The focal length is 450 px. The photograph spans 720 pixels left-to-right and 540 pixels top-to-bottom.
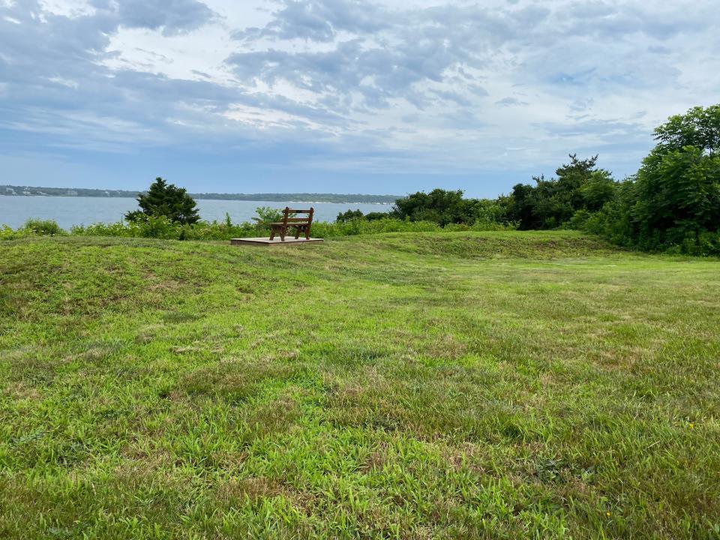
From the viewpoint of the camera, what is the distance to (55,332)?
543 cm

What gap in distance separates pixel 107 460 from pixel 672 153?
2388cm

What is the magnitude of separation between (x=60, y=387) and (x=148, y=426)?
4.04ft

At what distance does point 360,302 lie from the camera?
7.17 m

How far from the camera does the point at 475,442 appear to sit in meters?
2.70

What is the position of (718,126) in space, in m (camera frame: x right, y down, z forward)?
(16.27, -6.53, 20.61)

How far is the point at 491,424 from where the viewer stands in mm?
2885

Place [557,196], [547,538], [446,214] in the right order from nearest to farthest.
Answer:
[547,538] < [557,196] < [446,214]

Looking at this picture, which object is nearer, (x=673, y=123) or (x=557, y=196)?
(x=673, y=123)

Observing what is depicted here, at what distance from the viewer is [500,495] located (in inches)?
86.4

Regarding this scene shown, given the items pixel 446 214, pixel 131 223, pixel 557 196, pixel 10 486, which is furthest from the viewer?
pixel 446 214

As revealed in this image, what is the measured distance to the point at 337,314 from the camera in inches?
247

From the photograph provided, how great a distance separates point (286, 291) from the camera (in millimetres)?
8195

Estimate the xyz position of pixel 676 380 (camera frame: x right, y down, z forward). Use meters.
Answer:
(2.47, 0.86, 3.54)

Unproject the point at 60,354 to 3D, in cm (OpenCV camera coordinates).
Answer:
(-304, 86, 460)

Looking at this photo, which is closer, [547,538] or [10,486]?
[547,538]

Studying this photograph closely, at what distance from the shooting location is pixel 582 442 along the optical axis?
2627 millimetres

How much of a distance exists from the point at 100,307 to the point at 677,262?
17.8 meters

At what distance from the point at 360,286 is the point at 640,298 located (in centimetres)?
486

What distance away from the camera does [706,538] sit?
6.07 ft

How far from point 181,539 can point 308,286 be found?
6.88 m

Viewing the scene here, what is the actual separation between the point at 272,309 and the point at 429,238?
12827 mm

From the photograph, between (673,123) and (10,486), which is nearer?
(10,486)
